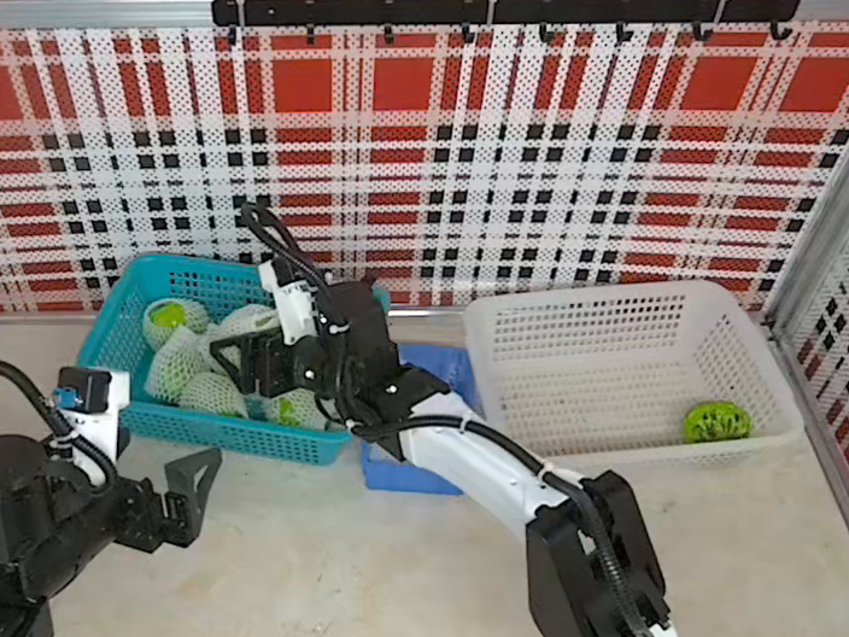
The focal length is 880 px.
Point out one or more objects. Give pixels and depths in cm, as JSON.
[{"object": "green custard apple", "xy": [706, 421], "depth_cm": 103.0}, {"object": "black hook rail", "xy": [241, 11], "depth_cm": 89.7}]
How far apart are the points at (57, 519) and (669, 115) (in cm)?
84.0
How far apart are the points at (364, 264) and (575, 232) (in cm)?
28.9
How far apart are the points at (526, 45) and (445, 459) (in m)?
0.506
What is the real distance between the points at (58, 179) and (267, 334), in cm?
39.1
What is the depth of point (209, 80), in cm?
100.4
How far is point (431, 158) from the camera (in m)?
1.097
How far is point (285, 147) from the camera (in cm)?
108.1
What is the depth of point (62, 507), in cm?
64.4
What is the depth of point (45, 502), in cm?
59.0
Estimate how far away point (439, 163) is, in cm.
109.9
